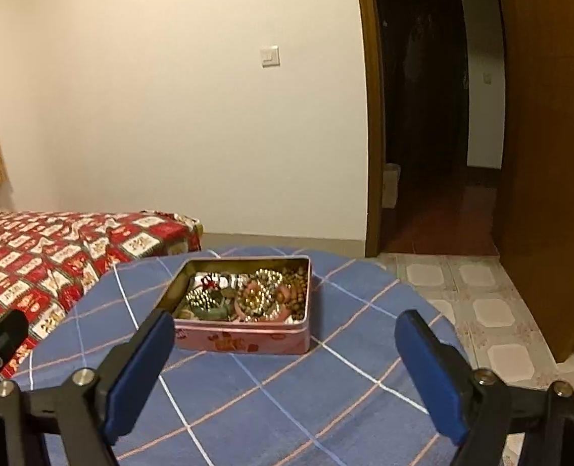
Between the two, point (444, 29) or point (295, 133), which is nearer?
point (295, 133)

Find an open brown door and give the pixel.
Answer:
(564, 112)

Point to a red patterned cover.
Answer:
(13, 259)

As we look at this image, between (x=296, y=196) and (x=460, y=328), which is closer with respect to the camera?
(x=460, y=328)

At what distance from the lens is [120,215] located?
2.785 feet

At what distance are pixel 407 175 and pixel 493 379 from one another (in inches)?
118.74

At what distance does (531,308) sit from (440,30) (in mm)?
2554

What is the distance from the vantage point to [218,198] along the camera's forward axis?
5.541 feet

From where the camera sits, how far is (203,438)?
0.244 m

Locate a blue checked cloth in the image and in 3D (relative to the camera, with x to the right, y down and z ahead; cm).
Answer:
(271, 430), at (-1.4, 18.9, 25.2)

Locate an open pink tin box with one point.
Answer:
(240, 337)

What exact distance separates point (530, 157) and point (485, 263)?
0.627 metres

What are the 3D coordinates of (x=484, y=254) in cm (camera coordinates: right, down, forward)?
(113.9, 12.8, 152.4)

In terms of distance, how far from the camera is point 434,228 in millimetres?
1865

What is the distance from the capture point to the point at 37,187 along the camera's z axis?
1869 millimetres

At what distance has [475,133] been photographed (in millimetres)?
2569

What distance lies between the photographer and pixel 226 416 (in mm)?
270

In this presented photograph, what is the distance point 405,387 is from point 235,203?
149.8cm

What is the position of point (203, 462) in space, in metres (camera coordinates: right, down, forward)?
(-0.075, 0.211, 0.219)

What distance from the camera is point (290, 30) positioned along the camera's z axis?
120.9 cm

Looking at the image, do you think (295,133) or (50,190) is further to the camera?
(50,190)
